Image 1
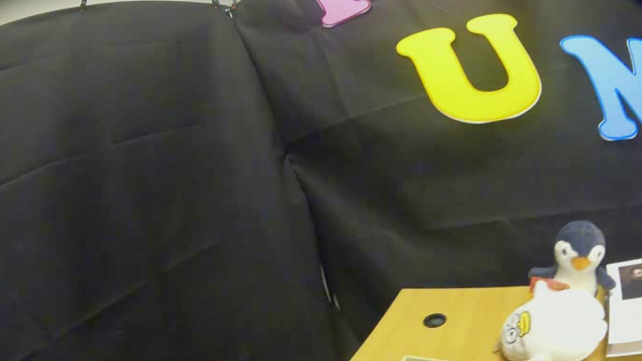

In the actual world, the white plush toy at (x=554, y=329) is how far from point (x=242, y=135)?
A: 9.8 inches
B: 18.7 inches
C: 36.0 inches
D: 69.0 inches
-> C
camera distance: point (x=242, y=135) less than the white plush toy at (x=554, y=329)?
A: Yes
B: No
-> B
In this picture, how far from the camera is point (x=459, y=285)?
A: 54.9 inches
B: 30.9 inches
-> B
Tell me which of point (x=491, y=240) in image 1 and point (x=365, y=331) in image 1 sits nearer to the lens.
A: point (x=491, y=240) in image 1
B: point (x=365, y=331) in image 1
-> A
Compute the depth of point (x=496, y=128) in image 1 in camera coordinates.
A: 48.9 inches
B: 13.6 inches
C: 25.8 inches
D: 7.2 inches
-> C
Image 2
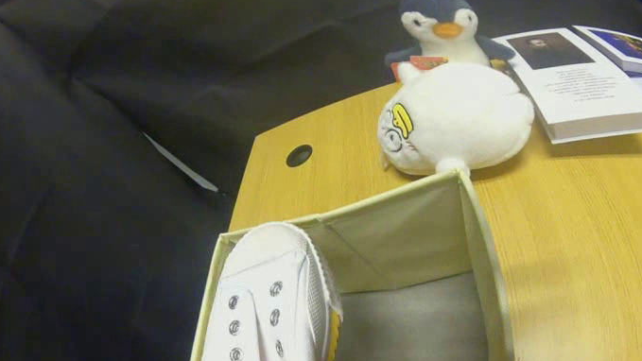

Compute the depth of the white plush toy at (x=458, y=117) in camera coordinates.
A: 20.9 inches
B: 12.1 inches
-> B
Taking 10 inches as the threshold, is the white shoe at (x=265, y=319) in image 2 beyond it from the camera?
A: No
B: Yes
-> A
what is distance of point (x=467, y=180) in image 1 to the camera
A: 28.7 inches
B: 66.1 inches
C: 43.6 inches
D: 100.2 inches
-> A
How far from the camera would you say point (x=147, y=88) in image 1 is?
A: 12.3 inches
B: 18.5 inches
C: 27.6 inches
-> C
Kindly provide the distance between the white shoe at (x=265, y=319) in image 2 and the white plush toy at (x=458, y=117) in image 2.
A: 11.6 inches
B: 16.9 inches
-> A
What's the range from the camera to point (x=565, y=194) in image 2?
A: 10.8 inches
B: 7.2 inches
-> A
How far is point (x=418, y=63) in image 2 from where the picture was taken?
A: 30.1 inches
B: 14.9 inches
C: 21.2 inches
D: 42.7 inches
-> B
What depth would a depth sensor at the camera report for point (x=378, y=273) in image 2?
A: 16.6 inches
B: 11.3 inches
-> B
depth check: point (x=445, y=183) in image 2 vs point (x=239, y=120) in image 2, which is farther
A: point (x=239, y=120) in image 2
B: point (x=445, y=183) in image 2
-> A
